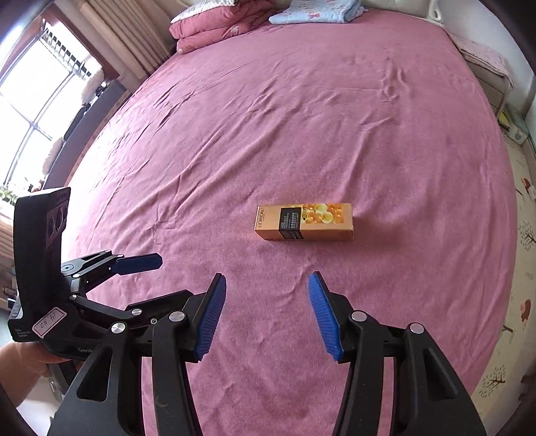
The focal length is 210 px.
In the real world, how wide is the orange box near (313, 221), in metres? 0.045 metres
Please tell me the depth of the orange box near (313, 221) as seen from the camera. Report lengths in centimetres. 24.4 centimetres
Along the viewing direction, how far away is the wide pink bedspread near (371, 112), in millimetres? 314 millimetres
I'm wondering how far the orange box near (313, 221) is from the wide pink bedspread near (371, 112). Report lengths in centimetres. 26.6 centimetres
